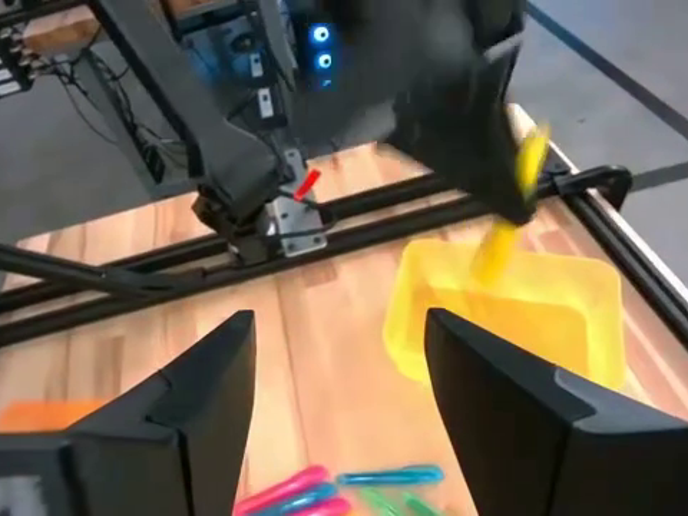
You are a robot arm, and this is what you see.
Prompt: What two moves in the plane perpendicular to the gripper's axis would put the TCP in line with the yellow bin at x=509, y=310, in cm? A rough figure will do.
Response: Right: 19 centimetres, down: 16 centimetres.

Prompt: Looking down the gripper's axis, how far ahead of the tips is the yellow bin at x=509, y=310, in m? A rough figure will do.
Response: Approx. 0.32 metres.

